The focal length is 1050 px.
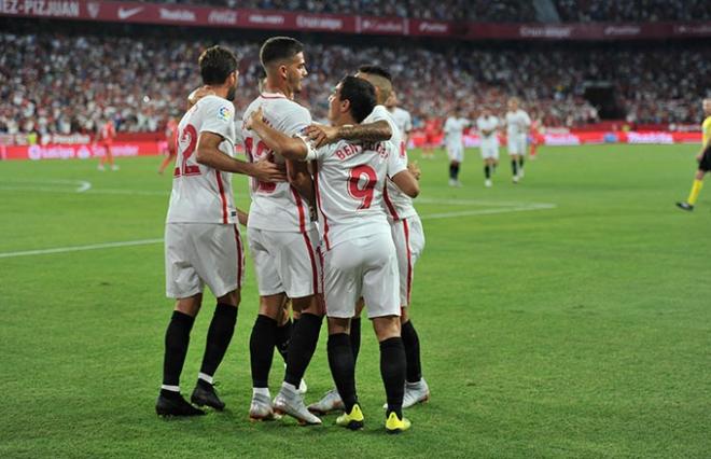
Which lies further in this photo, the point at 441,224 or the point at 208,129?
the point at 441,224

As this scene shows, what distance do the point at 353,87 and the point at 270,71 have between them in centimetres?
57

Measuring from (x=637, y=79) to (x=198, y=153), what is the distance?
74258 millimetres

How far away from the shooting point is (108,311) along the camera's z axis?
34.0 ft

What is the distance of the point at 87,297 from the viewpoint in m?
11.2

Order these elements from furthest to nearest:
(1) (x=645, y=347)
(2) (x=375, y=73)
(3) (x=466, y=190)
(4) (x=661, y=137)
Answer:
(4) (x=661, y=137) > (3) (x=466, y=190) > (1) (x=645, y=347) > (2) (x=375, y=73)

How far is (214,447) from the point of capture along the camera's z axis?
597cm

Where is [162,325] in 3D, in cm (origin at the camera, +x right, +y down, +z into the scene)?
(-179, 89, 972)

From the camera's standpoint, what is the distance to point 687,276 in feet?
40.5

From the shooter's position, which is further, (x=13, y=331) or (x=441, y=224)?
(x=441, y=224)

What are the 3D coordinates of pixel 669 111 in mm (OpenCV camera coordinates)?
(21562, -8100, 72250)

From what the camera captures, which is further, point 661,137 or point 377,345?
point 661,137

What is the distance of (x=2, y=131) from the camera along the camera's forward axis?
45.2 m

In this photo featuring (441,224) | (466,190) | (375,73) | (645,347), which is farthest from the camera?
(466,190)

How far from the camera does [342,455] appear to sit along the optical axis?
229 inches

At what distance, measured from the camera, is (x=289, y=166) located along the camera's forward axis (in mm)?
6336

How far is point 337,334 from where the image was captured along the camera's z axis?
20.9 ft

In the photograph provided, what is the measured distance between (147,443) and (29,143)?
134 ft

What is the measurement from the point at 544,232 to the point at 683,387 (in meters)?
9.94

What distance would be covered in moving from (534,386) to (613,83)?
72811 mm

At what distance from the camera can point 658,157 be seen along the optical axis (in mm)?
43625

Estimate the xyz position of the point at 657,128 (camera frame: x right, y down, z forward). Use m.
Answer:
(19.49, -6.50, 67.88)

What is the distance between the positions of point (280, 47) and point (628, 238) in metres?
10.7
